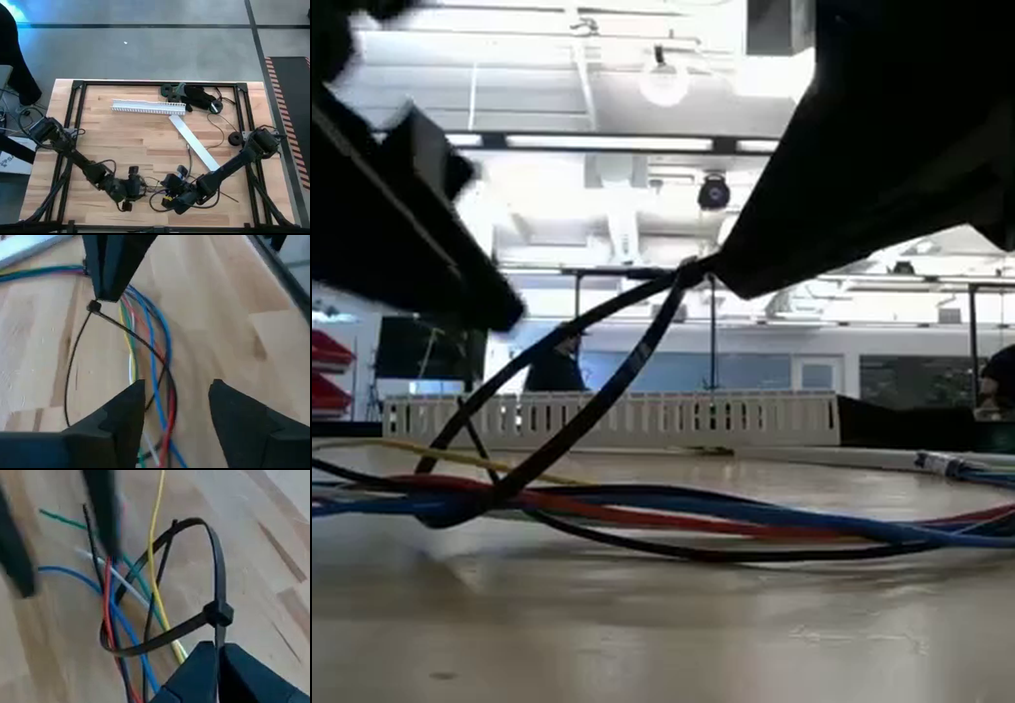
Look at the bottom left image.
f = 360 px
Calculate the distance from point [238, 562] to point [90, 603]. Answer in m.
The real-world distance between point [238, 562] and point [90, 603] is approximately 0.087 m.
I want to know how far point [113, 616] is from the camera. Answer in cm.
From the viewpoint of this photo, point [113, 616] is 20.1 cm away.
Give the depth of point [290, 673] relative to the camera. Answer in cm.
The camera sees point [290, 673] at a depth of 16.9 cm.
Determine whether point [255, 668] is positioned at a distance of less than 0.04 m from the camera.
No
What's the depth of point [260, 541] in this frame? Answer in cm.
From where the picture was taken, point [260, 541] is about 20.9 cm away.
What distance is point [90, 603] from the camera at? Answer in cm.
Point [90, 603] sits 20.8 cm from the camera.
